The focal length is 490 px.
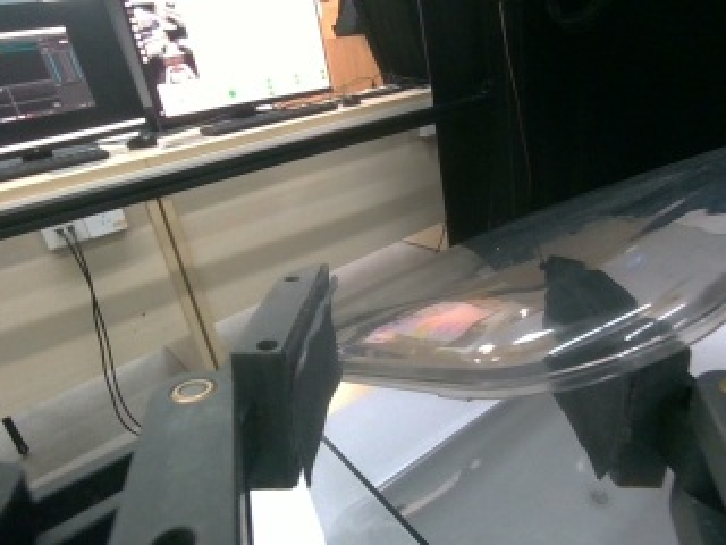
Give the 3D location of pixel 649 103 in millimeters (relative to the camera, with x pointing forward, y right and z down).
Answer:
(1103, 668, -394)

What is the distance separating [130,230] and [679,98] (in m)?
1.314

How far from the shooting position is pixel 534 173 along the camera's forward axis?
1.375 meters

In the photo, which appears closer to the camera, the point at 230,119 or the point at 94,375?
the point at 94,375

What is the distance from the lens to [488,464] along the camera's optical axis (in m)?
0.259

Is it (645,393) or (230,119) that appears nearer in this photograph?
(645,393)

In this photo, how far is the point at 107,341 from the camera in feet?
4.152

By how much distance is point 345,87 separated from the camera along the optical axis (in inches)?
73.25

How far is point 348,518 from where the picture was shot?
24.4 centimetres

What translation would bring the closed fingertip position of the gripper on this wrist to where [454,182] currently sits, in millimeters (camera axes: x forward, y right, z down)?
(1276, 246, -262)

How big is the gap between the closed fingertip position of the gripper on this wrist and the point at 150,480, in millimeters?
71

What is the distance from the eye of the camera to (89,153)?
1362 millimetres

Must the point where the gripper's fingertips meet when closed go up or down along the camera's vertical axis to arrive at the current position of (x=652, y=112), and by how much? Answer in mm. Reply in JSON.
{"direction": "up", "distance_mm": 381}

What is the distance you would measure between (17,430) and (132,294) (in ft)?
2.004

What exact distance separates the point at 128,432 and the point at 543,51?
1560 mm

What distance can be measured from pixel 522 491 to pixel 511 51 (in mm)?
1247

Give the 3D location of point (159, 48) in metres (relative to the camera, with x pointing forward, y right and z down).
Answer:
(1.466, -0.590, -0.652)

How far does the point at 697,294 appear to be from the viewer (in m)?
0.078

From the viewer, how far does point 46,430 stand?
1.533 m

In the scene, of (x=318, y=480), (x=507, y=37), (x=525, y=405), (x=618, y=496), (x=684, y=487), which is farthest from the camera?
(x=507, y=37)

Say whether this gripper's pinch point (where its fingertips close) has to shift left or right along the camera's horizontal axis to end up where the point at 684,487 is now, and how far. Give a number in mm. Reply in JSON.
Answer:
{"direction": "right", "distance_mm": 31}

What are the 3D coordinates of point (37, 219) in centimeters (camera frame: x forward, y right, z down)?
(82.3, -52.5, -8.6)

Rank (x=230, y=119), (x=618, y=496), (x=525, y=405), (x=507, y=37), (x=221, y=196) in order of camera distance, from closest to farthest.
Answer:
(x=618, y=496) → (x=525, y=405) → (x=507, y=37) → (x=221, y=196) → (x=230, y=119)

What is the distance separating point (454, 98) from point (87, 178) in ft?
2.966

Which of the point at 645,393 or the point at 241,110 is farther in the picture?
the point at 241,110

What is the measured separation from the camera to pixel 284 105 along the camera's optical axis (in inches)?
66.92

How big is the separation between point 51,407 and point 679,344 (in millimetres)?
1919
